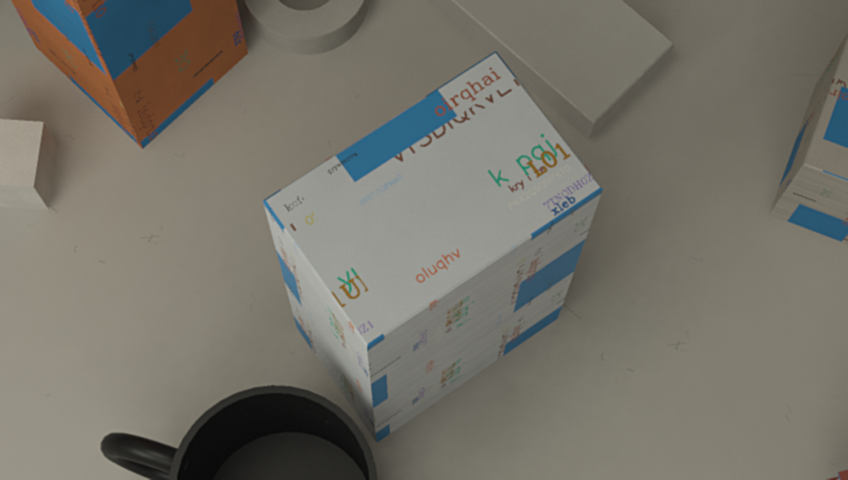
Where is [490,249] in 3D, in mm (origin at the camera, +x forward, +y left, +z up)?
(528, -22, -3)

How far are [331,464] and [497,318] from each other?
113mm

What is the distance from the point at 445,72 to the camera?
73.6 cm

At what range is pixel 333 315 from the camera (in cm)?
54.8

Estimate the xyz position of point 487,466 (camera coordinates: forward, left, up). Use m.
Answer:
(0.679, -0.028, -0.098)

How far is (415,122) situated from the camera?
0.54 metres

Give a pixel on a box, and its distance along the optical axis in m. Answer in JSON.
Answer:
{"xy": [433, 243], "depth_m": 0.529}

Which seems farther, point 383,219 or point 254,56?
point 254,56

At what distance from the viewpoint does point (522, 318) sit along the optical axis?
25.45 inches

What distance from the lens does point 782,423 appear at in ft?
2.25

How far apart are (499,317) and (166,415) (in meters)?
0.17

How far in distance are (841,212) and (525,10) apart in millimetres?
169

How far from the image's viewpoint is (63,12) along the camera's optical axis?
0.62 meters

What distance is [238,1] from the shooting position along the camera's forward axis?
0.75 meters

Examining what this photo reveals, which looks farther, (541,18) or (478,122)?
(541,18)

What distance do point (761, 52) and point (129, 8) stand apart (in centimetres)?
30.3

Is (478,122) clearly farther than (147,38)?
No

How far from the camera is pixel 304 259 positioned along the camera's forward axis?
1.730 feet
